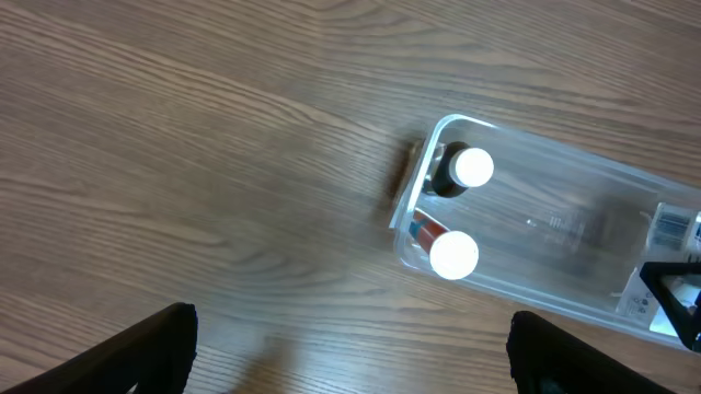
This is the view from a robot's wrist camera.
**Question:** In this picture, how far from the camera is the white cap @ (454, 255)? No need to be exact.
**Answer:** 25 cm

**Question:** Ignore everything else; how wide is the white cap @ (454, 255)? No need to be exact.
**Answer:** 3 cm

